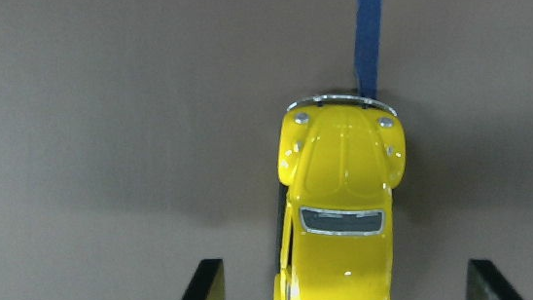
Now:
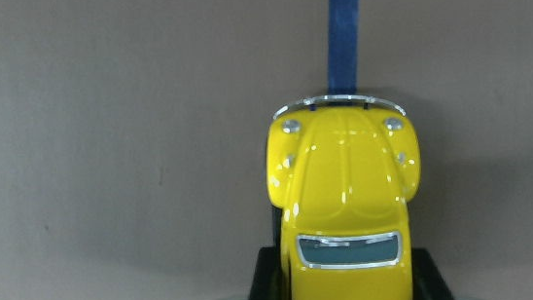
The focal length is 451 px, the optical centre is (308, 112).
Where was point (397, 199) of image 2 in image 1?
moved
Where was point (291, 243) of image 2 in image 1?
moved
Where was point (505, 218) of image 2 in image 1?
out of view
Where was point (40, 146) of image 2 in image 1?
[108, 293]
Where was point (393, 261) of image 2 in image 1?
moved
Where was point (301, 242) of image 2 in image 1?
moved
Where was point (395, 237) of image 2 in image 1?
moved
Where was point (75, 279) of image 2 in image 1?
out of view
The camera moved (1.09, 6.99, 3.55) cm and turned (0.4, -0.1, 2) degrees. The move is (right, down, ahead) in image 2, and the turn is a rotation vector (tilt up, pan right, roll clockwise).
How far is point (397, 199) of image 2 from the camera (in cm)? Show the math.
Match in image 1: it moved, so can't triangulate
Depth ≈ 13.4 cm
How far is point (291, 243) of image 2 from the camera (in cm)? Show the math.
Match in image 1: it moved, so can't triangulate
Depth ≈ 13.1 cm
